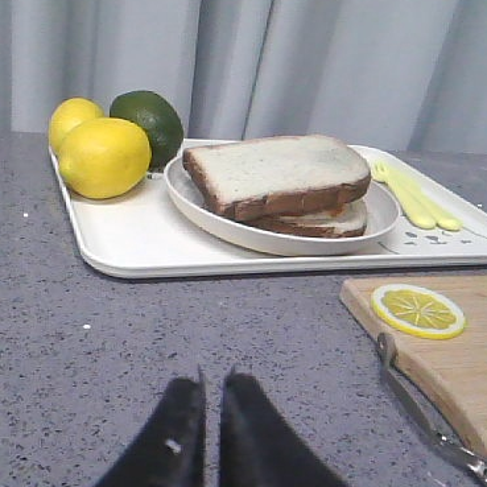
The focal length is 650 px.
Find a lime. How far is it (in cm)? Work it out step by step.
Pixel: (149, 123)
Edges: (128, 93), (174, 156)
Size in the image = sqrt((174 - 128)^2 + (156 - 93)^2) = 78 px
Real size ≈ 7.2 cm
Depth = focal length * real size / size in the image = 650 * 7.2 / 78 = 60.0 cm
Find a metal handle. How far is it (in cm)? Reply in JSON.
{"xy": [434, 430], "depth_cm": 32.6}
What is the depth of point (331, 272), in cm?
48.6
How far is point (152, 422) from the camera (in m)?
0.10
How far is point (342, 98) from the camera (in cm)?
79.9
